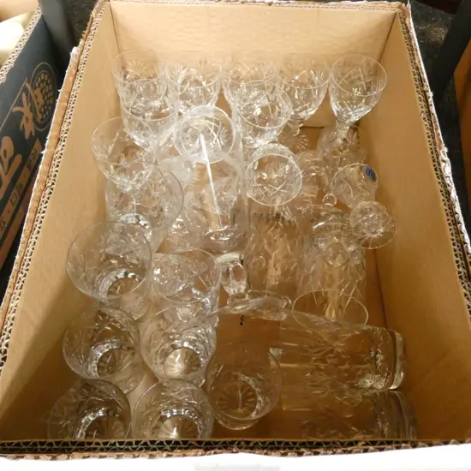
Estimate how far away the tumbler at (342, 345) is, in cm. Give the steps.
Edges: (279, 339), (404, 364)
Actual size ≈ 12.9 cm
Size in the image = √((404 − 279)² + (364 − 339)²) = 127 px
Focal length ≈ 560 px
Depth = focal length × actual size ÷ size in the image = 560 × 12.9 ÷ 127 = 56.9 cm
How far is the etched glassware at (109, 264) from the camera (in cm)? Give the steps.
Edges: (134, 224), (134, 319)
Actual size ≈ 11.2 cm
Size in the image = 319 − 224 = 95 px
Depth = focal length × actual size ÷ size in the image = 560 × 11.2 ÷ 95 = 66.0 cm
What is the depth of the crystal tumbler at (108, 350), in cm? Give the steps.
Edges: (123, 312), (123, 392)
Actual size ≈ 8.0 cm
Size in the image = 392 − 312 = 80 px
Depth = focal length × actual size ÷ size in the image = 560 × 8.0 ÷ 80 = 56.0 cm
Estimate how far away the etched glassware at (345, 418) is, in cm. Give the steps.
Edges: (291, 415), (413, 414)
Actual size ≈ 13.0 cm
Size in the image = √((413 − 291)² + (415 − 414)²) = 122 px
Depth = focal length × actual size ÷ size in the image = 560 × 13.0 ÷ 122 = 59.7 cm
